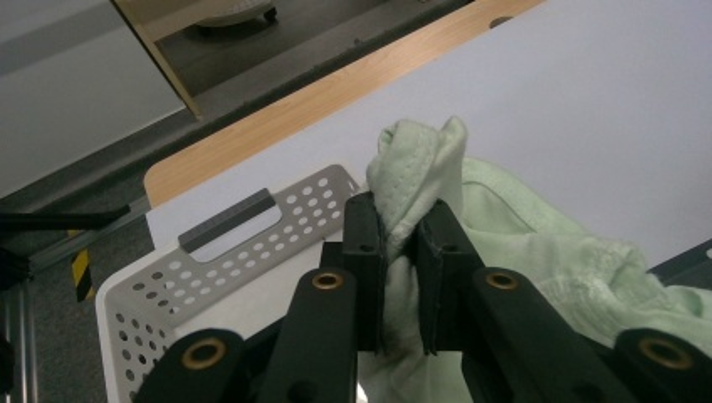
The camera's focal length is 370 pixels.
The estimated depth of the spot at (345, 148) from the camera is 41cm.
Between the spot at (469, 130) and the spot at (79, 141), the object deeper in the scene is the spot at (79, 141).
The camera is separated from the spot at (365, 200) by 11cm.
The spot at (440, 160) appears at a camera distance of 11cm.
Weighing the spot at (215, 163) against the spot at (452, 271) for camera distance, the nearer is the spot at (452, 271).
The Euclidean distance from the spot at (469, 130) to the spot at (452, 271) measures 36cm.
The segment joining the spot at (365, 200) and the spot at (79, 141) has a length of 149cm.
